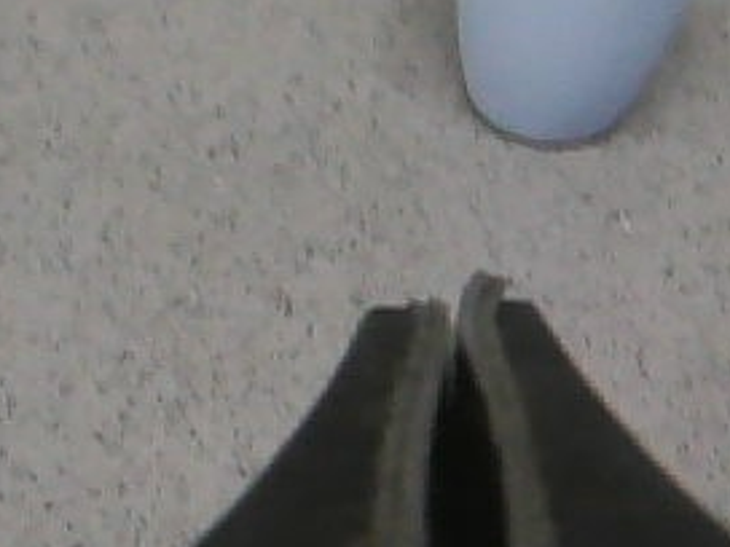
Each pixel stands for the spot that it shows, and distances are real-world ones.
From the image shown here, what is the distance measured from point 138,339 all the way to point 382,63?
0.133m

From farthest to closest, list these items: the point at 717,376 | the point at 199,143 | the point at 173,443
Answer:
the point at 199,143 > the point at 717,376 > the point at 173,443

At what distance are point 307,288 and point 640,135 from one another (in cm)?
12.5

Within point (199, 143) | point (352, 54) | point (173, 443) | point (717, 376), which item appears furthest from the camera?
point (352, 54)

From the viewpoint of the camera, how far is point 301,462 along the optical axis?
0.298ft

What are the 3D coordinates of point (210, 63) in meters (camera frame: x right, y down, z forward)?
(-0.050, -0.068, 0.423)

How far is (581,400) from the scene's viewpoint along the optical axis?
9.9 centimetres

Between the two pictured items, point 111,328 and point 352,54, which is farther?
point 352,54

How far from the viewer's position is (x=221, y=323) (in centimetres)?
35.6

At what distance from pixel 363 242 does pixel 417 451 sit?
11.31 inches

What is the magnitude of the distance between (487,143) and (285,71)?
2.76 inches

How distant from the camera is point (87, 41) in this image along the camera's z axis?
1.395 ft

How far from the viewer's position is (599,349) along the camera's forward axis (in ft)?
1.180

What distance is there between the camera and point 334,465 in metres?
0.090

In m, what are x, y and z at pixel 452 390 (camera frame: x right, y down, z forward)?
(0.007, 0.009, 0.111)

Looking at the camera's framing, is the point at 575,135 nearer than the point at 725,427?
No

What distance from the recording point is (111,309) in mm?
357

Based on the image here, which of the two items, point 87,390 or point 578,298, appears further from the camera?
point 578,298

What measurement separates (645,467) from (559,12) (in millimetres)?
283

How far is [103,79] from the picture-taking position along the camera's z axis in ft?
1.357

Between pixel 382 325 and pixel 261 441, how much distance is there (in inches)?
8.81

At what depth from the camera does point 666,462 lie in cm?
34.0

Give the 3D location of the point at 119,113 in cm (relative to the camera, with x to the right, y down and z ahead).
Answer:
(-7.5, -4.9, 40.5)
